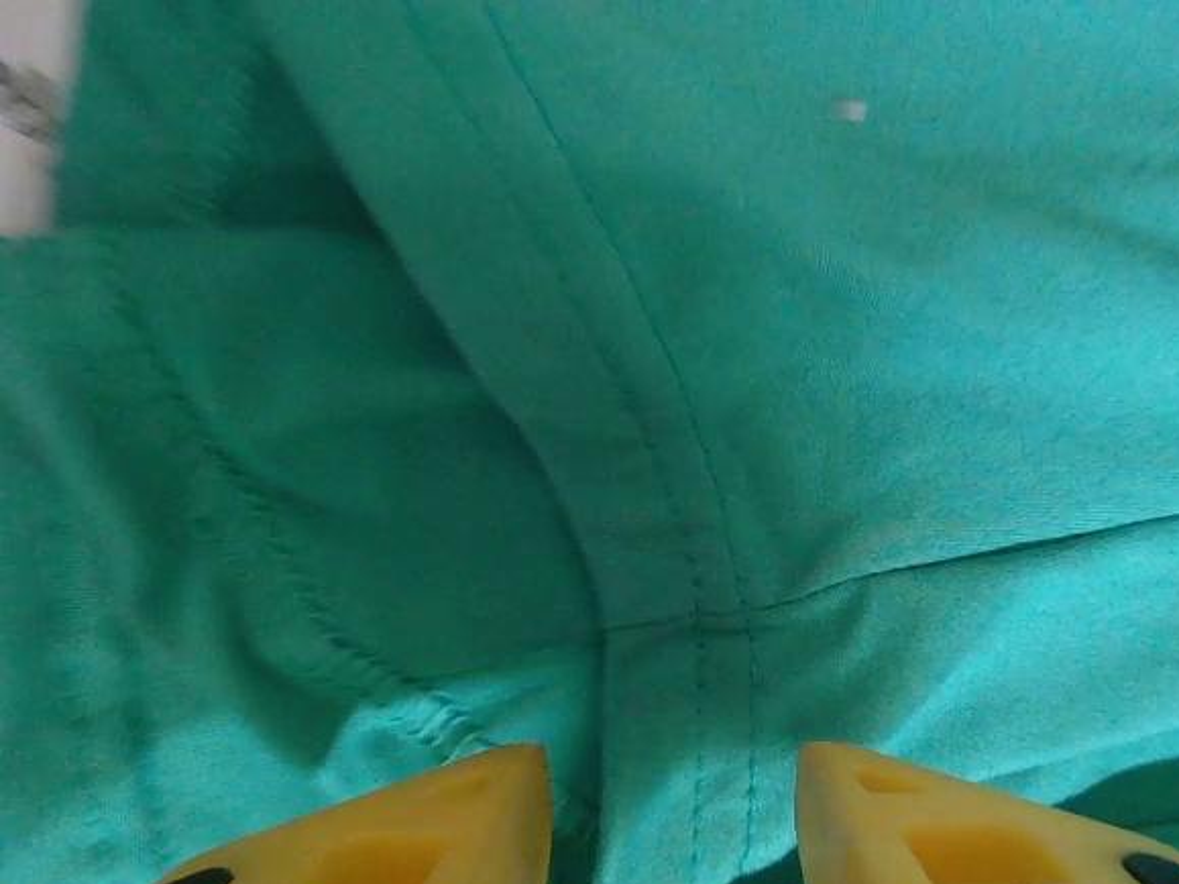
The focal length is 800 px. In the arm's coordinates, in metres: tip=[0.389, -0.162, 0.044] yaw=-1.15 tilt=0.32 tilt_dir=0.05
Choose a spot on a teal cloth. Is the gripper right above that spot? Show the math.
Teal cloth: pixel (499, 371)
Going straight down, the gripper lands at: (666, 750)
Gap right in the image ≈ -0.019 m
Gap up in the image ≈ 0.048 m
Image right, in the arm's axes = (cos(yaw), sin(yaw)) = (cos(-1.15), sin(-1.15)) = (0.408, -0.913)
Image up, in the arm's axes = (-sin(yaw), cos(yaw)) = (0.913, 0.408)
Move = gap right × image right + gap up × image up = -0.019 × (0.408, -0.913) + 0.048 × (0.913, 0.408) = (0.036, 0.037) m
New position = tip + move = (0.389, -0.162) + (0.036, 0.037) = (0.425, -0.125) m
Distance to move = √(0.036² + 0.037²) = 0.052 m
Lined up (within 0.02 m)? 0.052 ≥ 0.02, so no
